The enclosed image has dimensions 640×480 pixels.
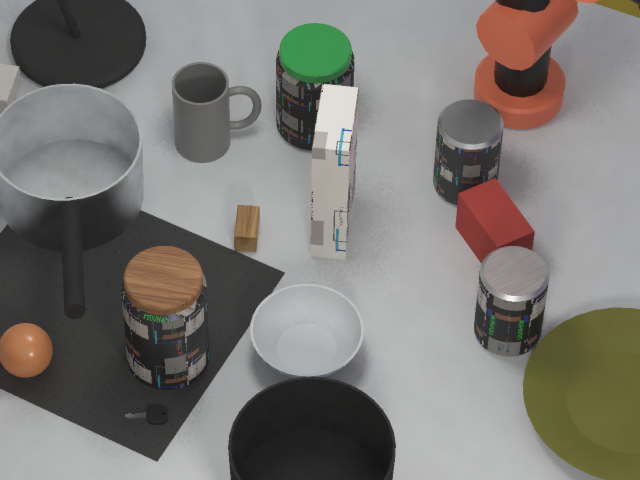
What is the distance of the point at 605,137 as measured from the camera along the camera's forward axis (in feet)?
9.233

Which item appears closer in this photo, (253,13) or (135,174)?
(135,174)

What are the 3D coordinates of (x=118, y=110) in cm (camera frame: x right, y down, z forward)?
(-22.8, -14.7, 272.6)

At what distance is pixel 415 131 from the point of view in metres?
2.816

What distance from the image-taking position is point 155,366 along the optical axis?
254.7 centimetres

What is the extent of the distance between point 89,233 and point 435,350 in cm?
40.7

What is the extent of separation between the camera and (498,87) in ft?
9.229

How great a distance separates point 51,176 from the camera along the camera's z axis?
2.760 metres

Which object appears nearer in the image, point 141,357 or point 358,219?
point 141,357

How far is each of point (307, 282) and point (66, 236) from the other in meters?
0.281

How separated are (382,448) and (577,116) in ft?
1.800

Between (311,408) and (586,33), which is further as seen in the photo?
(586,33)

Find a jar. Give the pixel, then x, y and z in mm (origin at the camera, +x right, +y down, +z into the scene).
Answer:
(306, 75), at (-15, -184, 2692)

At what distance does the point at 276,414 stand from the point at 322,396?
5.3 cm

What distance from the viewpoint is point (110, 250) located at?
2701mm

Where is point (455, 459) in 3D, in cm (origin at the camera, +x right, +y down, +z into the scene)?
(14.3, 23.2, 253.9)

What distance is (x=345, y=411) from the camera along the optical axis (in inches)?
99.02

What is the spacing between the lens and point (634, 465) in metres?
2.524
